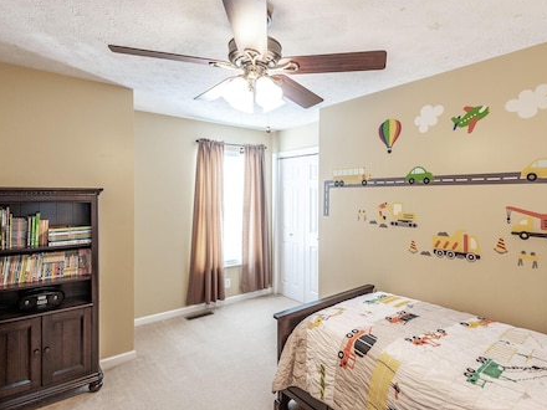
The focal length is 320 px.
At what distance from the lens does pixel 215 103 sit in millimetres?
3358

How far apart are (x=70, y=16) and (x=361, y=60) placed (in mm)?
1618

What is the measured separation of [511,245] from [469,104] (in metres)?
1.08

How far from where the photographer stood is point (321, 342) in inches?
82.0

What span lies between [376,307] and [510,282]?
95cm

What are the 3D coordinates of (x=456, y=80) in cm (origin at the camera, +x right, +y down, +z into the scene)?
(144, -98, 237)

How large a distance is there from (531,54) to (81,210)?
3.58m

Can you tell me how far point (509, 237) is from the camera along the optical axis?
2117 mm

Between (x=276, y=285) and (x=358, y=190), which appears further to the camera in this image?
(x=276, y=285)

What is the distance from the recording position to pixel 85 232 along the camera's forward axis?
8.64ft

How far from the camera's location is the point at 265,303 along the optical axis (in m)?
4.52

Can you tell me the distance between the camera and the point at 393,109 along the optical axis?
9.30 feet

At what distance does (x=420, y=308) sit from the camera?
2.39 metres

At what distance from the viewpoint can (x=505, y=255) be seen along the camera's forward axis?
2.14 meters

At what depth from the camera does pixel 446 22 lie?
174 cm

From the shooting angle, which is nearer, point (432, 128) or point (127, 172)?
point (432, 128)

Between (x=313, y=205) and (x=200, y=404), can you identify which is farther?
(x=313, y=205)

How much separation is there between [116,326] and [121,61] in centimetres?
226

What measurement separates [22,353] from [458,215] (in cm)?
334

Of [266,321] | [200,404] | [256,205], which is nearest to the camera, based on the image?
[200,404]

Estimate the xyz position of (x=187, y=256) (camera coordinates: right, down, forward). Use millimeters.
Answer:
(-1092, 658, 4183)

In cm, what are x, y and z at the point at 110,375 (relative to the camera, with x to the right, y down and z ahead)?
(-138, 145, 284)

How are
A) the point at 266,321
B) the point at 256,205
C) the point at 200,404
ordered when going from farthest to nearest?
1. the point at 256,205
2. the point at 266,321
3. the point at 200,404
